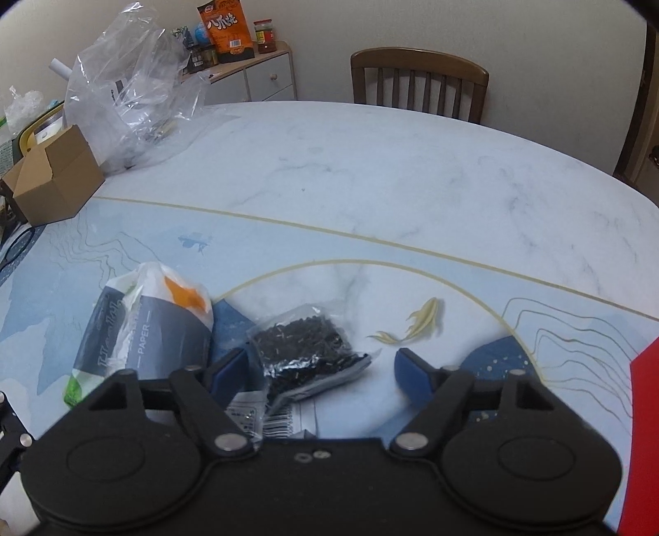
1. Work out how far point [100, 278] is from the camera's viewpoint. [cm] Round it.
Roughly 23 centimeters.
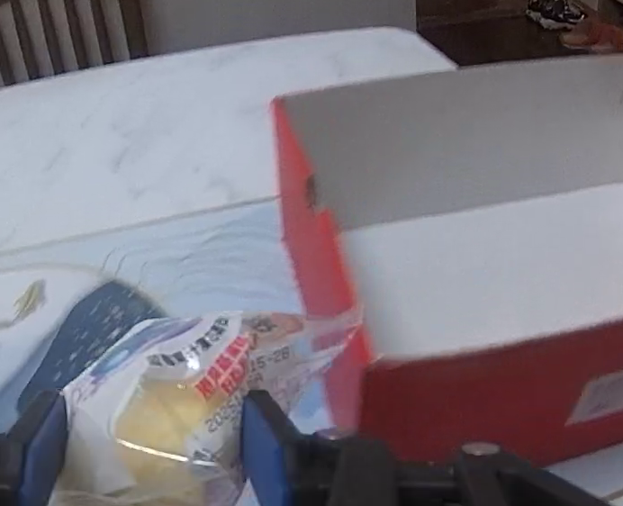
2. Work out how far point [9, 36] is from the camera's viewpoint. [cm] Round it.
Roughly 121 centimeters.
